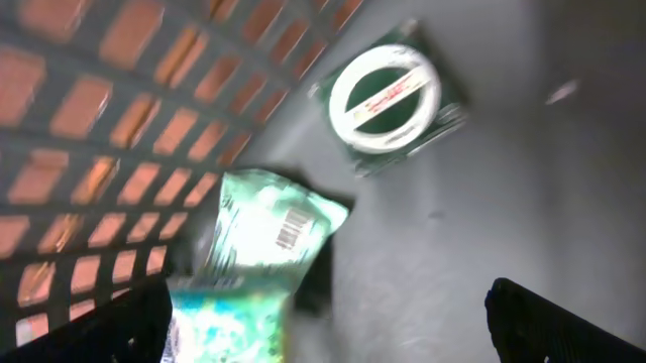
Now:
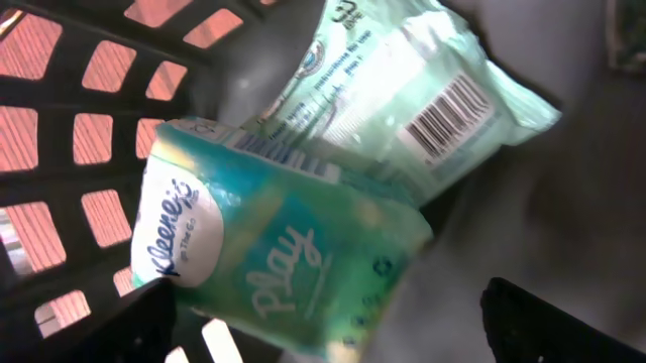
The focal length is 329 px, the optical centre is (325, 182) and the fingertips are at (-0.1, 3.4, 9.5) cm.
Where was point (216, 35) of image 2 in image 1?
[176, 227]
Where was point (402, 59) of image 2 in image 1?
[258, 214]
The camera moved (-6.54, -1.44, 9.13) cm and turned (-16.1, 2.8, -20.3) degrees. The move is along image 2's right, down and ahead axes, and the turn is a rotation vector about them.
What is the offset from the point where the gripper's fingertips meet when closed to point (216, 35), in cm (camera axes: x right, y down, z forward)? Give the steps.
Same point in image 1: (176, 227)
Lens distortion: small
Corrected for the turn = (176, 227) rotated by (16.1, -2.8, 20.3) degrees = (163, 75)
Disparity in x = 163 - 216 = -53 px
Pixels from centre = 163 - 325 = -162 px
Depth = (focal length * move right - pixels from centre * move ahead) / disparity = (329 * (-6.54) - (-162) * 9.13) / (-53) = (-2151.66 - (-1479.06)) / (-53) = -672.6 / (-53) = 12.7 cm
Right of the camera = (x - centre x) * depth / focal length = (216 - 325) * 12.7 / 329 = -4.2 cm
Down from the camera = (y - centre y) * depth / focal length = (35 - 182) * 12.7 / 329 = -5.7 cm
From the fingertips = (right, down, depth) - fingertips = (-4.2, -5.7, 12.7) - (-0.1, 3.4, 9.5) = (-4.1, -9.1, 3.2) cm
Between the fingers? no
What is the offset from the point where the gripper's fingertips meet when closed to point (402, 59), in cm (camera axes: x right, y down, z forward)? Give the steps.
Same point in image 1: (258, 214)
Lens distortion: small
Corrected for the turn = (258, 214) rotated by (16.1, -2.8, 20.3) degrees = (249, 93)
Disparity in x = 249 - 402 = -153 px
Pixels from centre = 249 - 325 = -76 px
Depth = (focal length * move right - pixels from centre * move ahead) / disparity = (329 * (-6.54) - (-76) * 9.13) / (-153) = (-2151.66 - (-693.88)) / (-153) = -1457.78 / (-153) = 9.5 cm
Right of the camera = (x - centre x) * depth / focal length = (402 - 325) * 9.5 / 329 = 2.2 cm
Down from the camera = (y - centre y) * depth / focal length = (59 - 182) * 9.5 / 329 = -3.6 cm
From the fingertips = (right, down, depth) - fingertips = (2.2, -3.6, 9.5) - (-0.1, 3.4, 9.5) = (2.3, -7.0, 0.0) cm
Between the fingers? no
